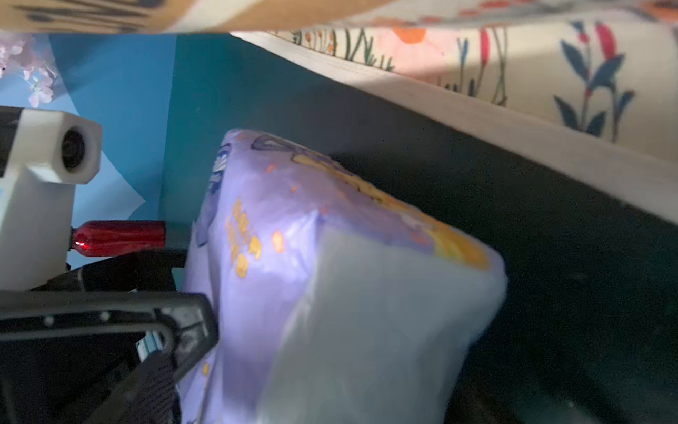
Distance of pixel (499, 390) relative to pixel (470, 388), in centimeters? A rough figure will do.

4 cm

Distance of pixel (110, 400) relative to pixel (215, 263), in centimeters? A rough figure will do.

4 cm

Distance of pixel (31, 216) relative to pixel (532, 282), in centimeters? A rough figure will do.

19 cm

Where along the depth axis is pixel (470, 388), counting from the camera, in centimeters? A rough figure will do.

9 cm

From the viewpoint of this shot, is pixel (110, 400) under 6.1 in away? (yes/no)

yes

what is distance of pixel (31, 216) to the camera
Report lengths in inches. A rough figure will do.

5 in

